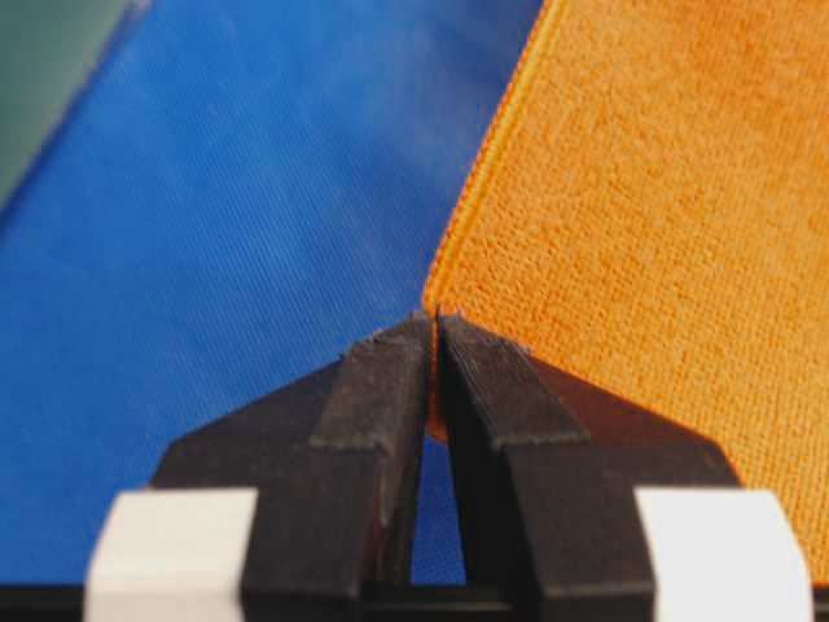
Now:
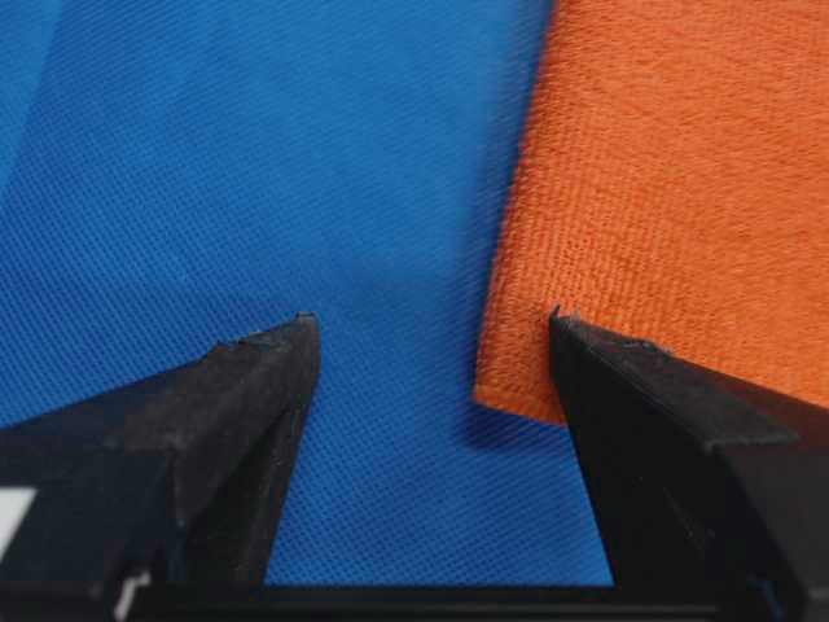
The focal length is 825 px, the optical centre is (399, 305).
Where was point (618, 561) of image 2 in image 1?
on the gripper
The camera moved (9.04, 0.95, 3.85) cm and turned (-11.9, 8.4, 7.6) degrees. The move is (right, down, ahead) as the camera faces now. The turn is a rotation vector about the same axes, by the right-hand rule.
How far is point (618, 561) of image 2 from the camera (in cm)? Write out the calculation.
Same point in image 1: it moves with the camera, so can't triangulate
Estimated depth ~ 12.9 cm
